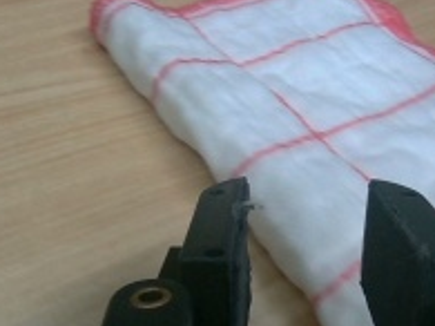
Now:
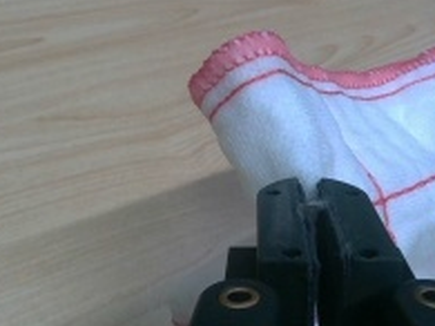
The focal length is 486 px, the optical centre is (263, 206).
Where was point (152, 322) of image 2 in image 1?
hidden
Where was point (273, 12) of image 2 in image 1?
out of view
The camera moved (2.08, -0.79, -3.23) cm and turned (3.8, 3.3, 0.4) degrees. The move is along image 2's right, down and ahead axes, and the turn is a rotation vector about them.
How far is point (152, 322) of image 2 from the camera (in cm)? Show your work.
In image 1: hidden, so can't triangulate
Estimated depth ≈ 17.2 cm
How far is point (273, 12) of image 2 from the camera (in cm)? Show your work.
In image 1: out of view, so can't triangulate
Estimated depth ≈ 32.9 cm
